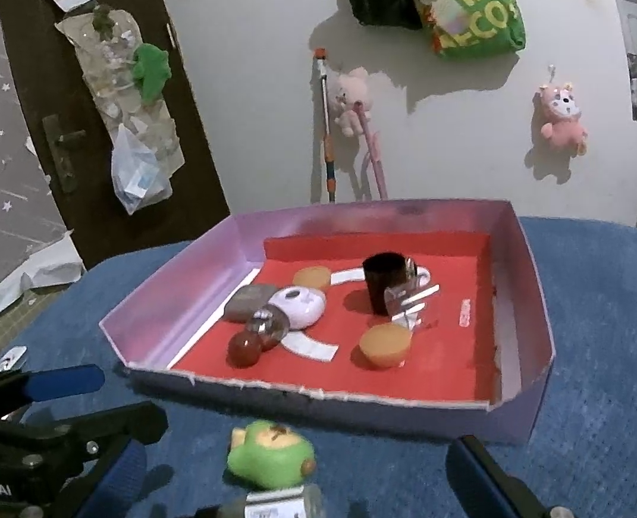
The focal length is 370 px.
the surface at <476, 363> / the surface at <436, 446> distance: 7.2 cm
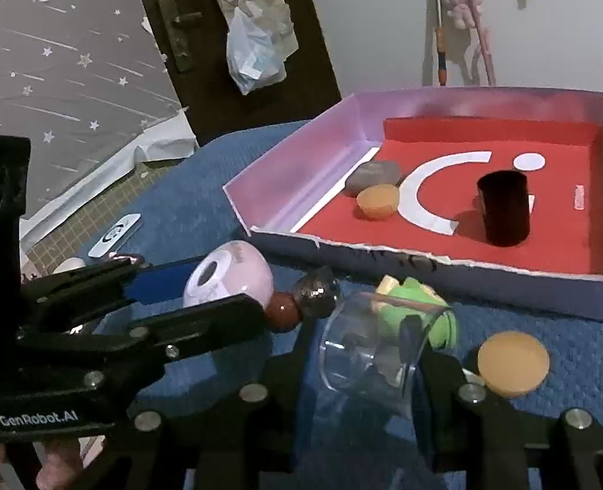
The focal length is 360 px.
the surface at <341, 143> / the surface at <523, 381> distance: 34.4 cm
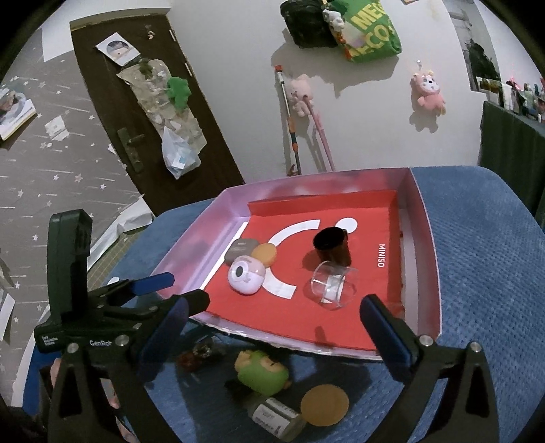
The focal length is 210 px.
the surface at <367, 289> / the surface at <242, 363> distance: 14.3 cm
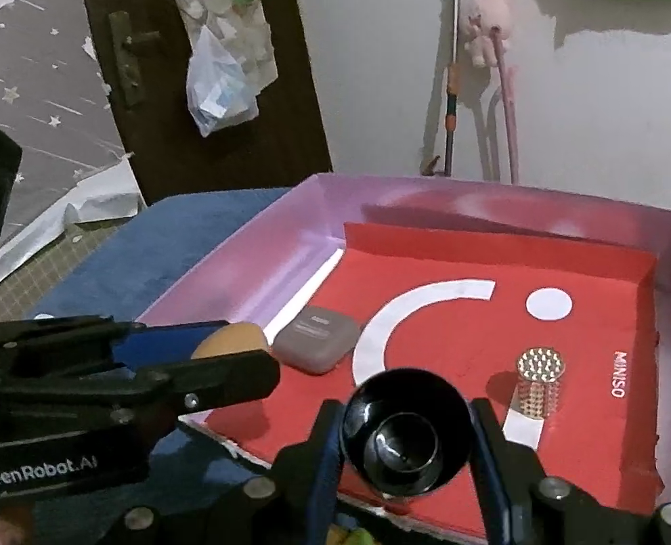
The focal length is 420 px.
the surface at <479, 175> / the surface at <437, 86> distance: 34.8 cm
